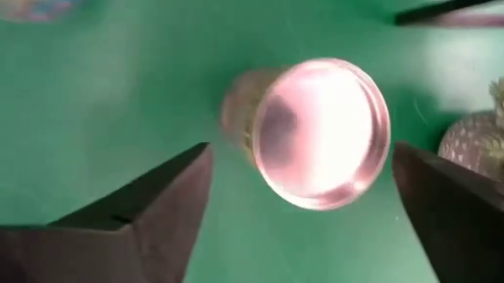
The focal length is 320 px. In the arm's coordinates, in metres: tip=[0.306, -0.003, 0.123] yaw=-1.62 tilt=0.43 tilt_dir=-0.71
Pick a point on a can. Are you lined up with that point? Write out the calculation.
Can: pixel (306, 117)
Spot straight below the gripper: (282, 145)
Offset right in the image ~ 0.011 m
Offset up in the image ~ 0.013 m
Image right, in the arm's axes = (cos(yaw), sin(yaw)) = (cos(-1.62), sin(-1.62)) = (-0.049, -0.999)
Image up, in the arm's axes = (-sin(yaw), cos(yaw)) = (0.999, -0.049)
Move = offset right * image right + offset up * image up = 0.011 * (-0.049, -0.999) + 0.013 * (0.999, -0.049) = (0.012, -0.012) m
Target = tip + move = (0.306, -0.003) + (0.012, -0.012) = (0.318, -0.015) m
Length of the move = sqrt(0.012**2 + (-0.012)**2) = 0.017 m
Lined up (within 0.02 m)? 0.017 < 0.02, so yes
